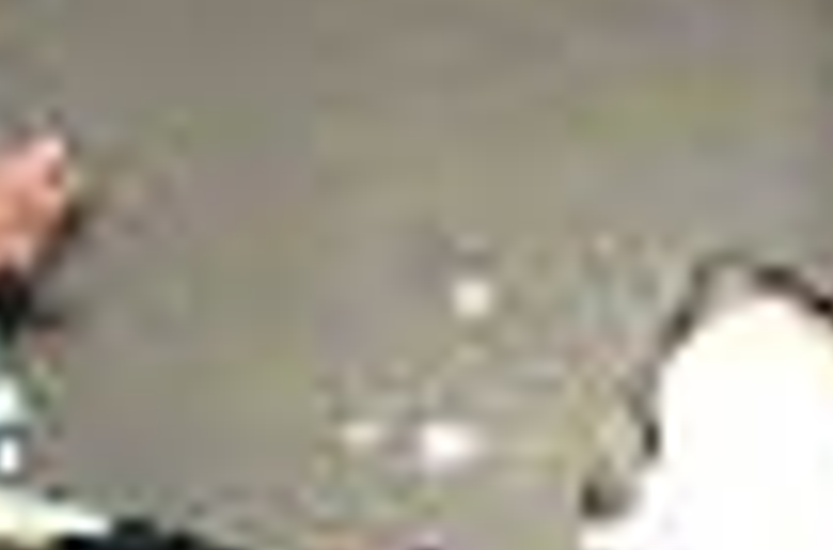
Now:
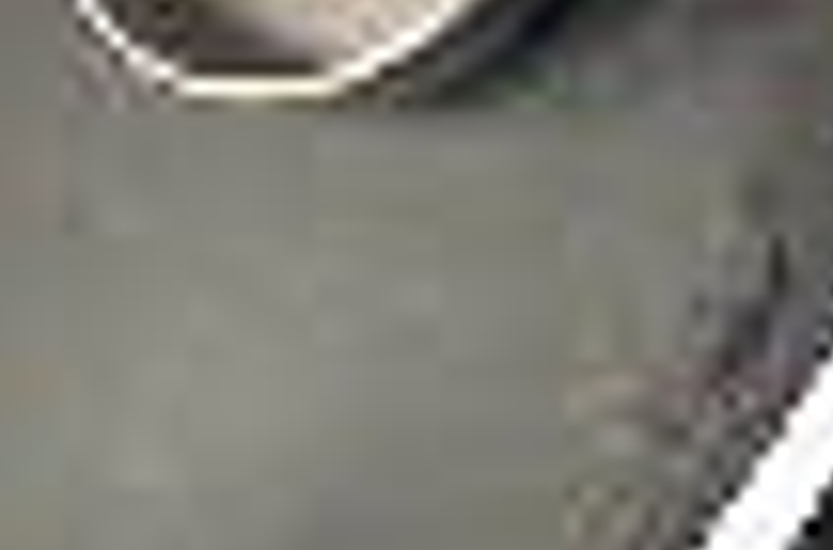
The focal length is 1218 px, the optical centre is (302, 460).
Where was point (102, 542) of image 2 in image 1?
[711, 226]
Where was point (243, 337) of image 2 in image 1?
out of view
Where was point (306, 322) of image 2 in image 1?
out of view
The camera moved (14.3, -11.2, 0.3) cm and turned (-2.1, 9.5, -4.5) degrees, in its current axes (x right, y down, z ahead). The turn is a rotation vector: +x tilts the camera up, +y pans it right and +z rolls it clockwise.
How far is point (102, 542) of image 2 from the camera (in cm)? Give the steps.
In image 1: (711, 226)
Lens distortion: too large to triangulate
Estimated depth ≈ 40.3 cm
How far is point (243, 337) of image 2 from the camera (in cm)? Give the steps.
In image 1: out of view, so can't triangulate
Estimated depth ≈ 37.3 cm
